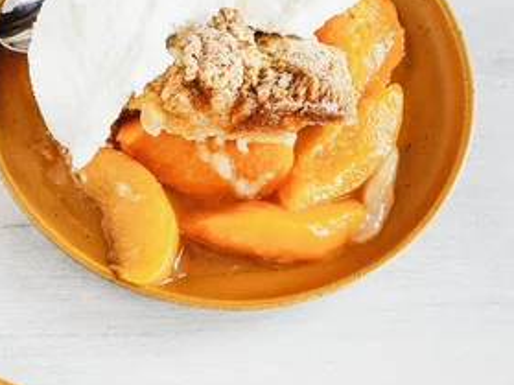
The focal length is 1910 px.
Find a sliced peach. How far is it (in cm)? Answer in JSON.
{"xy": [275, 229], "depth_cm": 62.3}
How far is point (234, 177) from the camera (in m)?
0.631
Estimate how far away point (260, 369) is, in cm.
63.8
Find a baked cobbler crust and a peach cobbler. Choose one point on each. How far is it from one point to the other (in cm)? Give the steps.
Baked cobbler crust: pixel (245, 83), depth ≈ 61.9 cm
Peach cobbler: pixel (229, 85), depth ≈ 61.6 cm
Gap in the image plane ≈ 0.6 cm
Depth gap = 61.9 - 61.6 = 0.3 cm
Distance = sqrt(gap in the image plane^2 + depth gap^2) = sqrt(0.6^2 + 0.3^2) = 0.7 cm
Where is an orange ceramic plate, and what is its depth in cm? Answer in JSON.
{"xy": [220, 269], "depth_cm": 62.7}
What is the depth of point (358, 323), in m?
0.649
